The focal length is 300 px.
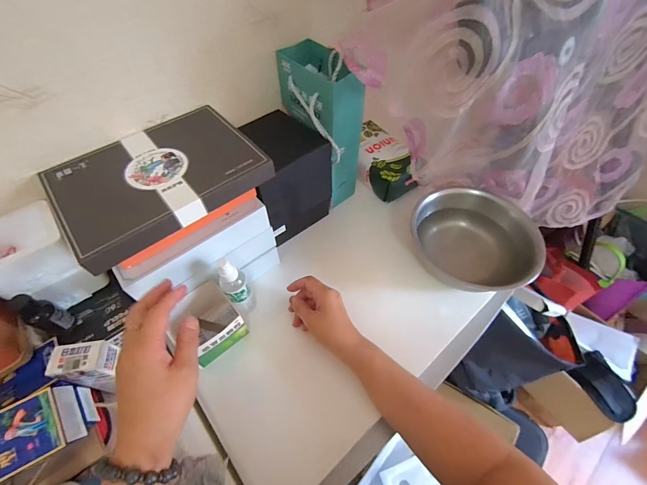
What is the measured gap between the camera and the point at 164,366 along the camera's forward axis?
264mm

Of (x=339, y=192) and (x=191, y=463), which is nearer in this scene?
(x=191, y=463)

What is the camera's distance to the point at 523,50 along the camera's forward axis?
31.6 centimetres

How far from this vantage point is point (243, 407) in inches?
16.94

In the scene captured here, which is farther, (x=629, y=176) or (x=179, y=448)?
(x=629, y=176)

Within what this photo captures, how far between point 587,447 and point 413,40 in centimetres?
161.8

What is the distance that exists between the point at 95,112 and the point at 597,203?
0.969 metres

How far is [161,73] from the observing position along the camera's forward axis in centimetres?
38.8

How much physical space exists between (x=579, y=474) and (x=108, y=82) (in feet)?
5.985

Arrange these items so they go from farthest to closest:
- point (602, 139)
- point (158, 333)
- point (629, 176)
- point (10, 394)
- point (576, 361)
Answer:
point (576, 361) > point (629, 176) > point (602, 139) > point (10, 394) > point (158, 333)

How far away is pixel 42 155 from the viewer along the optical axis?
35.4 cm

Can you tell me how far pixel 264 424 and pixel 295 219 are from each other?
1.044 feet

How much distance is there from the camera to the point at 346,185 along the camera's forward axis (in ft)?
1.933

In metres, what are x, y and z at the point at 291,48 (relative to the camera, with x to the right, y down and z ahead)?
(-0.051, -0.308, 0.477)

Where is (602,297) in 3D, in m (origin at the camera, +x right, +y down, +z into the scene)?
(1.059, 0.207, 1.141)

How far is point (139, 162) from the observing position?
0.373 metres

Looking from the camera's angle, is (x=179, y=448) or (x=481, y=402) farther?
(x=481, y=402)

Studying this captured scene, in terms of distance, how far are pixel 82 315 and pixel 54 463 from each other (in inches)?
6.42

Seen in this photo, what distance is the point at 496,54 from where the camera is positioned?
1.000 feet

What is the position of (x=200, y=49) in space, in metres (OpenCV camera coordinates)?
(-0.164, -0.258, 0.401)

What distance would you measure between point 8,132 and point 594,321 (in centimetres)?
156.0

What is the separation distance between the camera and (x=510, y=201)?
20.41 inches

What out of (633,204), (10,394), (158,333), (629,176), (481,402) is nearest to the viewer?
(158,333)
